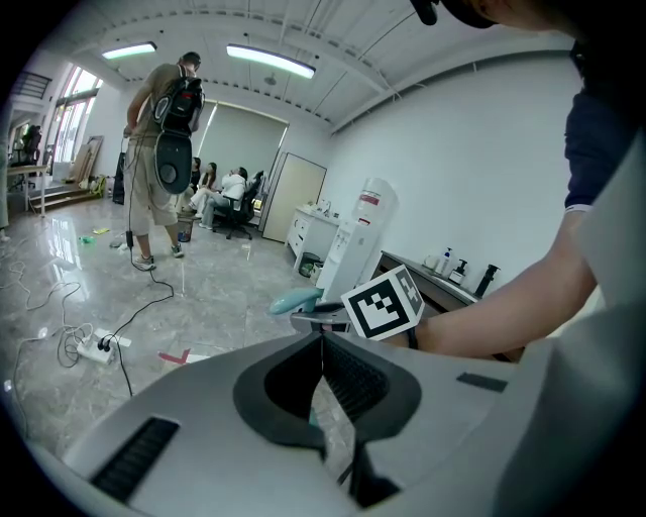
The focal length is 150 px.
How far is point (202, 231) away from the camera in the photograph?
2104 millimetres

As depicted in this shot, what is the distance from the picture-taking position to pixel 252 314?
3.447ft

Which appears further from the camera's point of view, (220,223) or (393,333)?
(220,223)

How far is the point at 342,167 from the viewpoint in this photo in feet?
8.117

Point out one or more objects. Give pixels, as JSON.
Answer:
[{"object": "teal dustpan", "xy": [296, 300]}]

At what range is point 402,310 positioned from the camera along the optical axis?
0.139 metres

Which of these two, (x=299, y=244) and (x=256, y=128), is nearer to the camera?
(x=299, y=244)

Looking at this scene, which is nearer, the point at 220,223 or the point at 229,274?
the point at 229,274

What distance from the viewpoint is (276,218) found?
2974 millimetres

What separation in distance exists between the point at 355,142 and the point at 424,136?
146.2 cm

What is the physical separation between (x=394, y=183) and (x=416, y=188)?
29.6 cm

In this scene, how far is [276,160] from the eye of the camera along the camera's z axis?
304.7 cm

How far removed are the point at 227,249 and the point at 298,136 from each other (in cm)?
292.3

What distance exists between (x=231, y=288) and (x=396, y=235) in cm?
151.9

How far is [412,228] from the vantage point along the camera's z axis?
44.11 inches

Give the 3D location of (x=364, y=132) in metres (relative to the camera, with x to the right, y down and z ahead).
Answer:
(0.684, -1.994, 2.009)

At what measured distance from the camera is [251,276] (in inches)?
60.26

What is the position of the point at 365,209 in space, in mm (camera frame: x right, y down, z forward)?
(406, -441, 1358)
